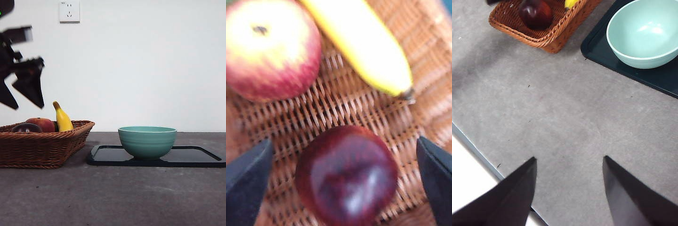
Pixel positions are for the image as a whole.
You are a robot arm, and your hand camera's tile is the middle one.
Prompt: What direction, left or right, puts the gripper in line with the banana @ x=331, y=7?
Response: left

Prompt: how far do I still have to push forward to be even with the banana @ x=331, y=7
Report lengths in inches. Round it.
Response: ~4 in

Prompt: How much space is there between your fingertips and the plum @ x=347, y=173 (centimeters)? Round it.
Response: ~3 cm

